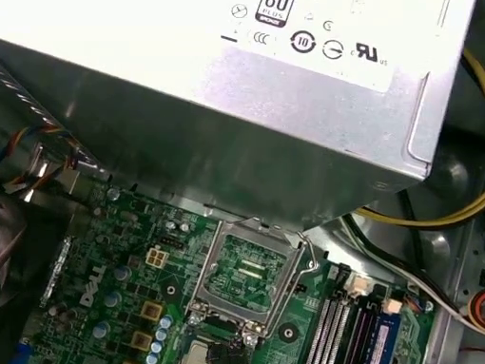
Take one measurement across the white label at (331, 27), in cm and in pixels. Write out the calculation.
True size ≈ 4.7 cm
Opposite edges: (225, 8), (395, 39)
Size in pixels = sqrt((395 - 225)^2 + (39 - 8)^2) = 173 px
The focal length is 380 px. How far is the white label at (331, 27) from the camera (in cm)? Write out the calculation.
Depth = focal length * true size / size in pixels = 380 * 4.7 / 173 = 10.3 cm
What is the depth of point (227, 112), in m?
0.10
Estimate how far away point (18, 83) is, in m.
0.13
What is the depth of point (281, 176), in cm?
13.2
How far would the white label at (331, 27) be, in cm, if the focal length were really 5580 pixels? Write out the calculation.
Depth = focal length * true size / size in pixels = 5580 * 4.7 / 173 = 151.6 cm
